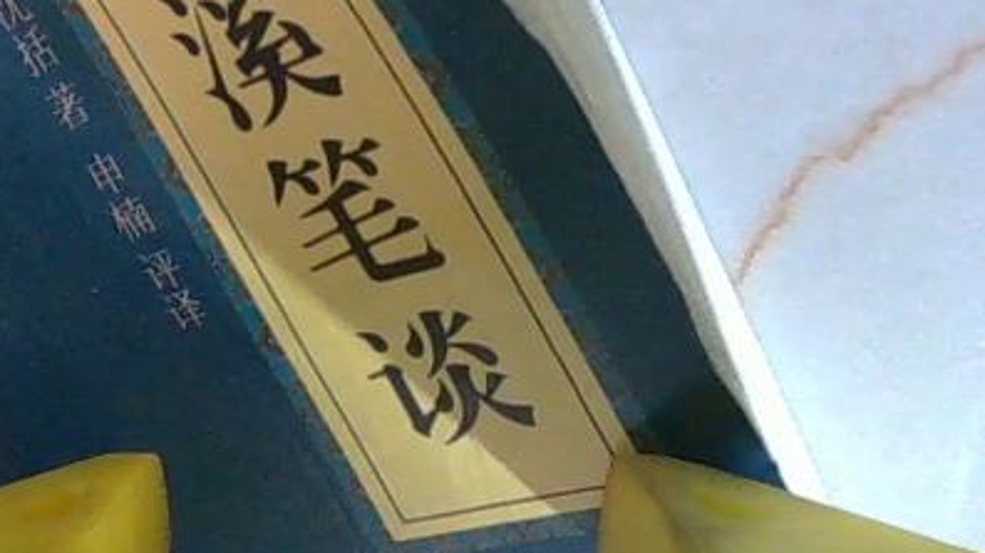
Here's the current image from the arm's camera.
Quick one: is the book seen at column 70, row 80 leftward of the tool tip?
Yes
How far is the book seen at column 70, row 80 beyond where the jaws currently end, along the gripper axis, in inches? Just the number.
1.0
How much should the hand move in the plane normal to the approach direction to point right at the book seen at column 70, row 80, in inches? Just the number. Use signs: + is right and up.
[-1.4, 1.3]
